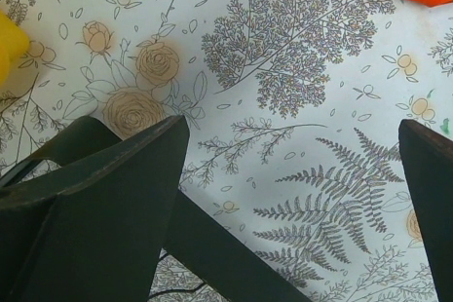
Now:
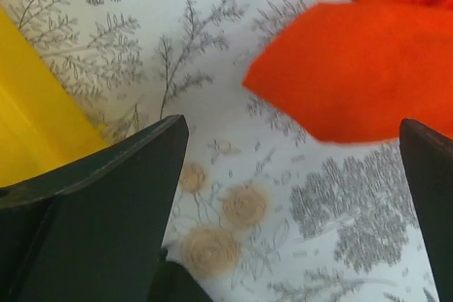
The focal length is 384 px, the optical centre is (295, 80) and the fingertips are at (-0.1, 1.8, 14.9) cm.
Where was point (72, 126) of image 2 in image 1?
out of view
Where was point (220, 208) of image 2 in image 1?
[134, 68]
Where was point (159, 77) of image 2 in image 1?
out of view
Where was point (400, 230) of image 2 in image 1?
[319, 67]
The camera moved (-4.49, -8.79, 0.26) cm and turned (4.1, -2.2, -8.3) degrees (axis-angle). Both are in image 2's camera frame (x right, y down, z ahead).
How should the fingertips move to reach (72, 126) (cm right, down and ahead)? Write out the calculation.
Same point in image 1: out of view, so can't triangulate
Estimated depth ≈ 20.0 cm
Right of the camera ≈ -11.8 cm
Down from the camera ≈ 2.4 cm
From the fingertips = (right, down, depth) − fingertips = (-11.8, 2.4, 20.0) − (-0.1, 1.8, 14.9) = (-11.7, 0.6, 5.1) cm
Would the fingertips close on that exact spot? no
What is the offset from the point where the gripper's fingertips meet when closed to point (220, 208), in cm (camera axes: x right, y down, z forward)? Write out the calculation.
Same point in image 1: (134, 68)
Lens distortion: small
Without the rotation = (134, 68) rotated by (-4.1, 2.2, 8.3) degrees = (153, 74)
Parallax in y = 74 − 208 = -134 px
Pixels from centre = 74 − 80 = -6 px
Depth = (focal length × move down − pixels from centre × move ahead) / parallax = (384 × (-8.79) − (-6) × 0.26) / (-134) = (-3375.36 − (-1.56)) / (-134) = -3373.8 / (-134) = 25.2 cm
Right of the camera = (x − centre x) × depth / focal length = (220 − 295) × 25.2 / 384 = -4.9 cm
Down from the camera = (y − centre y) × depth / focal length = (208 − 80) × 25.2 / 384 = 8.4 cm
From the fingertips = (right, down, depth) − fingertips = (-4.9, 8.4, 25.2) − (-0.1, 1.8, 14.9) = (-4.8, 6.6, 10.3) cm
Would the fingertips close on that exact spot? no
